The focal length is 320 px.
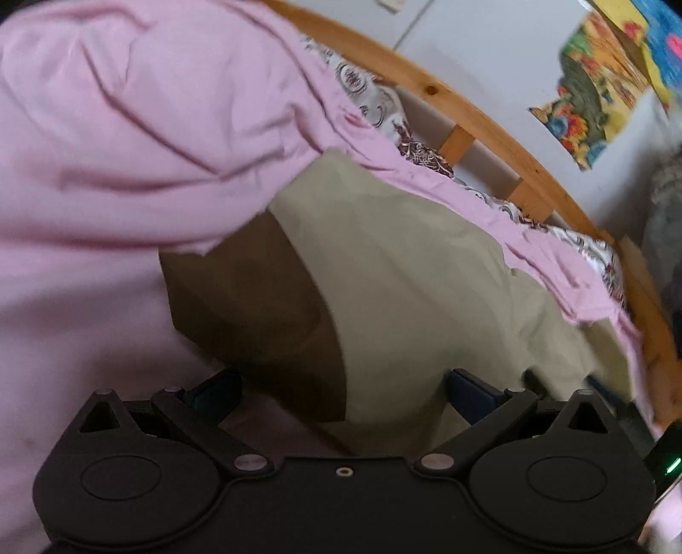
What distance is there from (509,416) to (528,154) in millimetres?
668

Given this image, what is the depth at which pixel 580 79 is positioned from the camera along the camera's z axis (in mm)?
455

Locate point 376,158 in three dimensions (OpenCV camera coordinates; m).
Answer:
(0.043, -0.191, 0.425)

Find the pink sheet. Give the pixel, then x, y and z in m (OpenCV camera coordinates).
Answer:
[107, 128], at (-0.138, -0.095, 0.127)

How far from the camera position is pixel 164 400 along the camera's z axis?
0.081 meters

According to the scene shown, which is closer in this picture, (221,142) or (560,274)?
(221,142)

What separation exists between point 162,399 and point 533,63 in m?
0.806

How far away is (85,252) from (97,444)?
0.093 metres

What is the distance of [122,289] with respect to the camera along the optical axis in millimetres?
120

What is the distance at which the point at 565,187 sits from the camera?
0.639 m

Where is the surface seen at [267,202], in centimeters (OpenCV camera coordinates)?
(-6.6, -7.5, 25.2)

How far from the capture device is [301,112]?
0.297 meters

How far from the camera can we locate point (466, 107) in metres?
0.508

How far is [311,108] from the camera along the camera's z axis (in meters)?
0.315

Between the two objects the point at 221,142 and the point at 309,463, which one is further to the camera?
the point at 221,142

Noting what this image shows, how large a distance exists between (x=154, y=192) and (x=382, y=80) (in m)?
0.503

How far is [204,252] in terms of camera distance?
0.564 ft

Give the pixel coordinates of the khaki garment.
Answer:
[410, 273]
